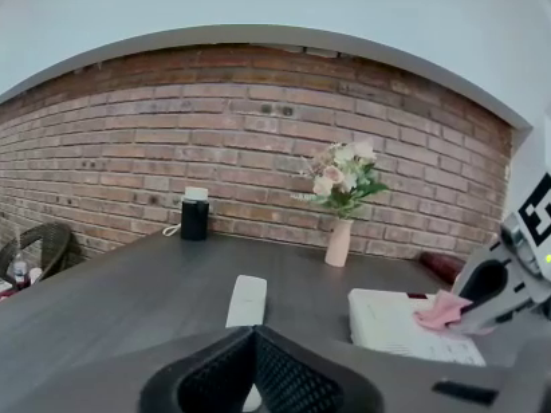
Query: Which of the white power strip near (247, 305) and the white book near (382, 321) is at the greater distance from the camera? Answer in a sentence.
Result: The white power strip, it's more distant.
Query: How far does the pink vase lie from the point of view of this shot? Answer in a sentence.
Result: Its depth is about 52.2 cm.
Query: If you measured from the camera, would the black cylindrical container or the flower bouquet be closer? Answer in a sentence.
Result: The closer one is the flower bouquet.
